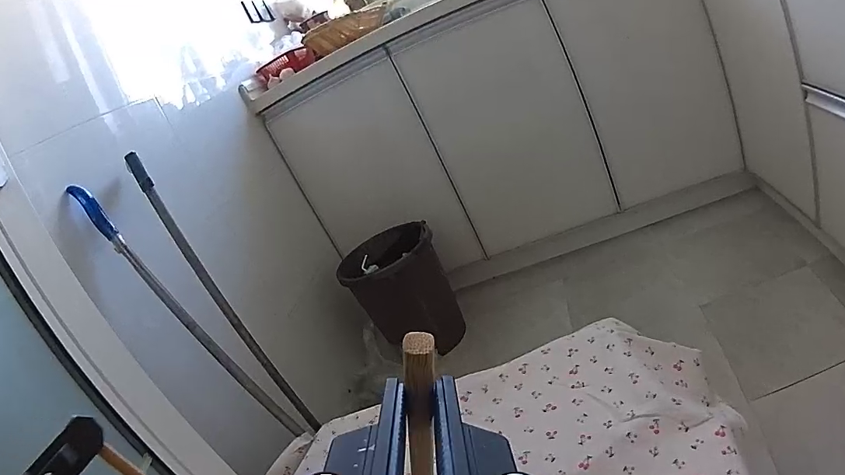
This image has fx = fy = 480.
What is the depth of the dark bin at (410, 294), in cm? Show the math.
Real size ≈ 21.9 cm
Edge pixels: (365, 310), (447, 279)
Size in pixels = √((447 - 365)² + (310 - 279)²) = 88 px
Depth = focal length × real size / size in pixels = 480 × 21.9 / 88 = 119.5 cm
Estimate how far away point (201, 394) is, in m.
0.773
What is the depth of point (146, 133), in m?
0.826
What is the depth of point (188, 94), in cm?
98.5
